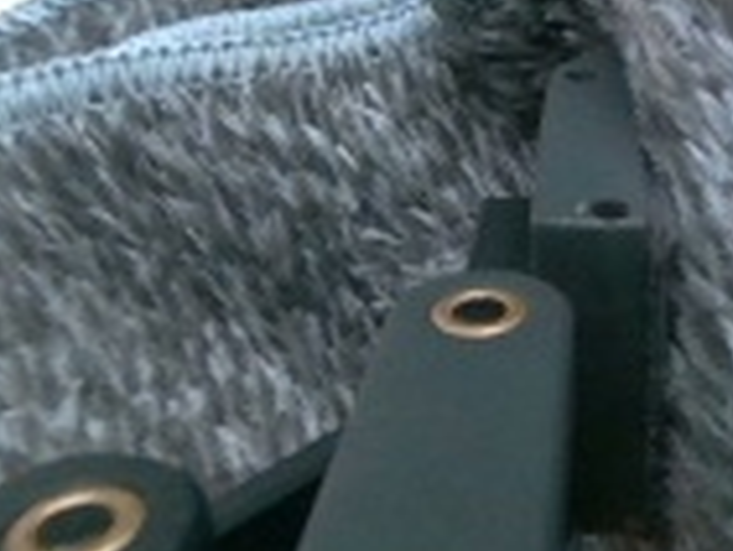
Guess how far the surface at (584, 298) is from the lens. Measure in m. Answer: About 0.083 metres
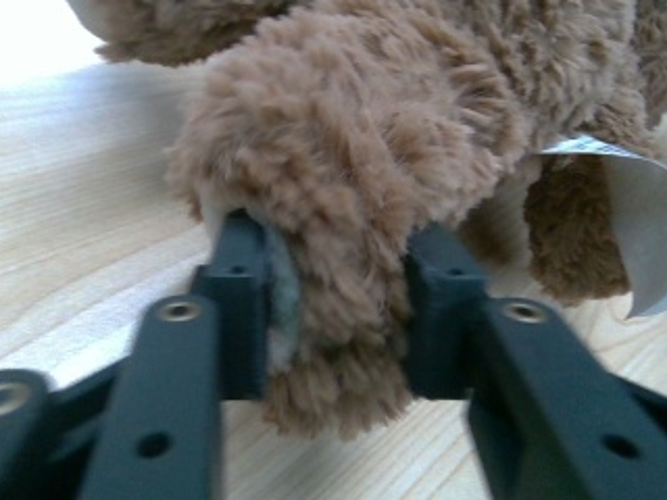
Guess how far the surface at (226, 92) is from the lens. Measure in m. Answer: About 0.098 metres
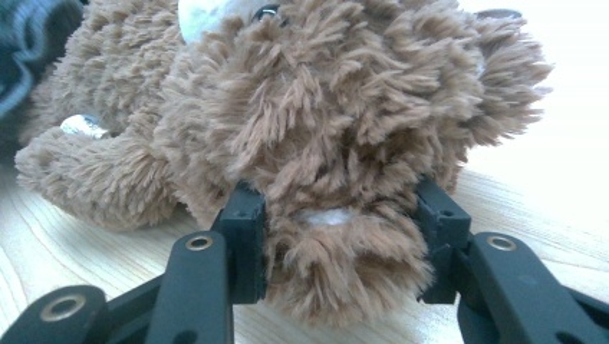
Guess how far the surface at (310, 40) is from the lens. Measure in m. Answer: About 0.071 metres
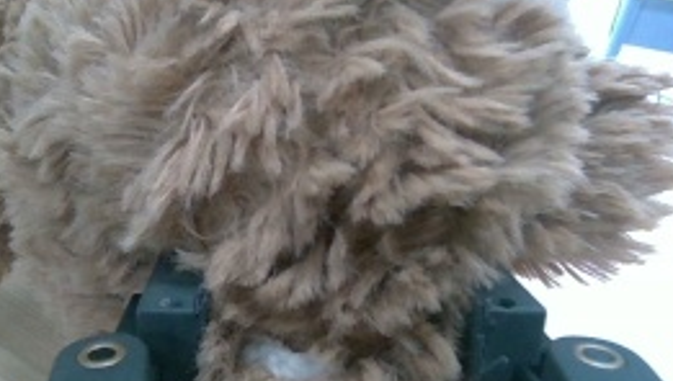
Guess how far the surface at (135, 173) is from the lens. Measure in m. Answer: About 0.070 metres
